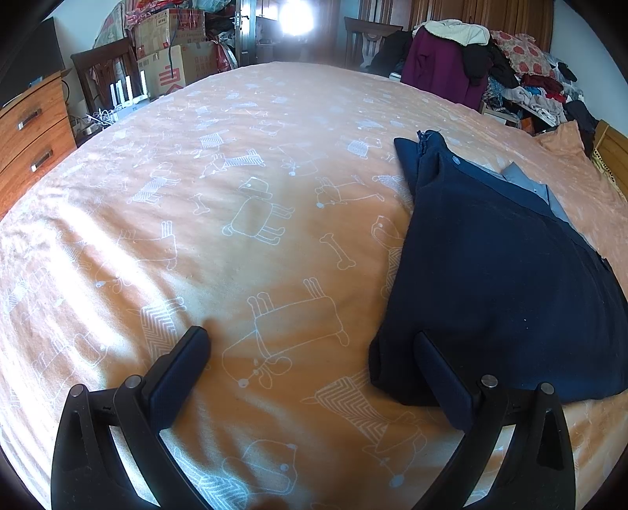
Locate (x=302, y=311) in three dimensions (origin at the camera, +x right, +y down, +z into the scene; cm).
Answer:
(-0.5, 2.4, 11.7)

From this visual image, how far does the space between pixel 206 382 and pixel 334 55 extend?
7.143ft

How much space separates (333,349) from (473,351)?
0.074 meters

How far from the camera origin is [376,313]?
0.397ft

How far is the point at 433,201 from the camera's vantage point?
16.0 cm

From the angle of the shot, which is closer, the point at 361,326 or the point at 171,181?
the point at 361,326

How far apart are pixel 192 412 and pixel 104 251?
125 millimetres

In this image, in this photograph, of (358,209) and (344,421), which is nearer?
(344,421)

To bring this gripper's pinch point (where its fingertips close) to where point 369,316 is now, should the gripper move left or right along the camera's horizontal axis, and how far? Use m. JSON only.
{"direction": "right", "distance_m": 0.030}

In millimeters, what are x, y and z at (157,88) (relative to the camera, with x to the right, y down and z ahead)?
(-895, -1000, 906)

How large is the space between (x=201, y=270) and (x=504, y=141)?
742 mm

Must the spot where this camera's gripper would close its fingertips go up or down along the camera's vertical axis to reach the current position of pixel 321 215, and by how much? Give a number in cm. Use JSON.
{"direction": "up", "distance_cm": 6.6}

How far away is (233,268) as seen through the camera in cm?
12.9

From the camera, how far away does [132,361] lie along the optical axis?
84 millimetres

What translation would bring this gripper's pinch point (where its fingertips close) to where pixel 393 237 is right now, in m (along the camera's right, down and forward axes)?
(0.055, -0.052, 0.028)

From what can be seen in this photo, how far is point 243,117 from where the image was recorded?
28.6cm

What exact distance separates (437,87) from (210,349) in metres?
1.541

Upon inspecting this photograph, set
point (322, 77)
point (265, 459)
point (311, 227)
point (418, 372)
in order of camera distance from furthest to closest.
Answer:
1. point (322, 77)
2. point (311, 227)
3. point (418, 372)
4. point (265, 459)

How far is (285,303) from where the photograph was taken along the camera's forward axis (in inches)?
4.70

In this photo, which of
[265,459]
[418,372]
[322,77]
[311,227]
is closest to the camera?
[265,459]

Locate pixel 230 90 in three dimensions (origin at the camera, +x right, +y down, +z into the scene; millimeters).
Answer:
(-174, -366, 401)

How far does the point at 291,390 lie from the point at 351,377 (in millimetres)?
27

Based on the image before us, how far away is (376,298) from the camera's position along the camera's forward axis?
0.417ft

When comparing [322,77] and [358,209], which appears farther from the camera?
[322,77]

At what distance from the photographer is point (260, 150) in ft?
0.725

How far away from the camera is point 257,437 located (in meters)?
0.077

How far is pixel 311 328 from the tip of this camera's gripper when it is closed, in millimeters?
19
